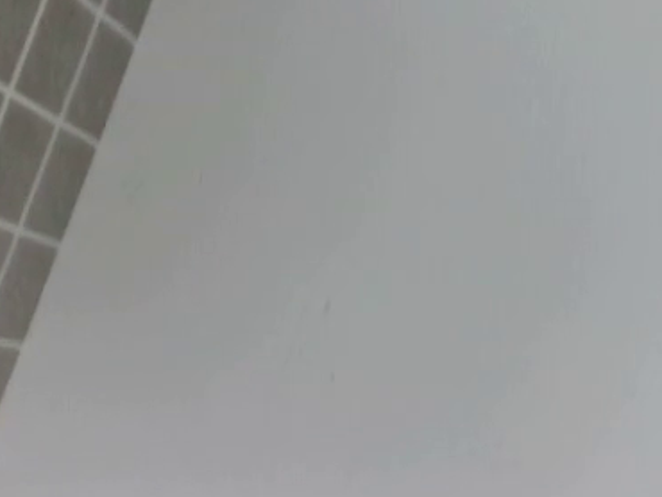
Input: Depth of the spot at pixel (568,136) from the viewer, in cm? Answer in a sentence.
Output: The camera's distance to the spot at pixel (568,136) comes out to 55.4 cm.
Input: distance between the spot at pixel (390,285) and the spot at pixel (496,412), in cm? Answer in a sentence.
Output: Going straight from the spot at pixel (390,285) to the spot at pixel (496,412) covers 8.4 cm.
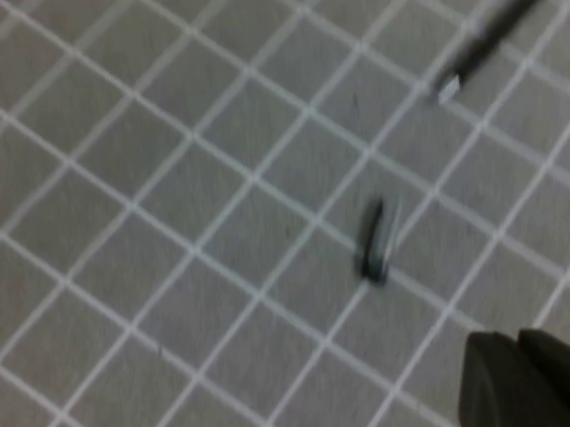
Input: Depth of the spot at pixel (56,48) from the viewer, in cm? Answer in a sentence.
Output: The camera's distance to the spot at pixel (56,48) comes out to 31.2 cm.
Input: distance between the pen @ (488,42) and the cap @ (374,243), in cm? Answer in a sentence.
Output: Going straight from the pen @ (488,42) to the cap @ (374,243) covers 13.3 cm.
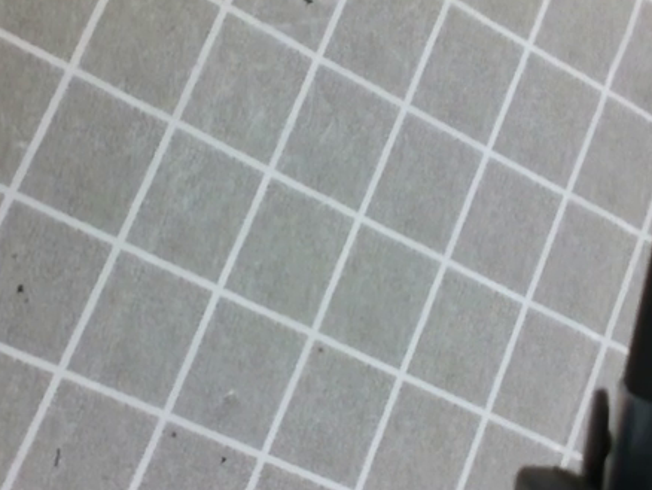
Input: Depth of the spot at pixel (179,33) from the viewer, in cm? Answer in a sentence.
Output: The camera's distance to the spot at pixel (179,33) comes out to 32.3 cm.
Input: distance between the spot at pixel (490,370) and the greyish cap @ (651,446), in cm? Answer in a sentence.
Output: Going straight from the spot at pixel (490,370) to the greyish cap @ (651,446) covers 25.4 cm.
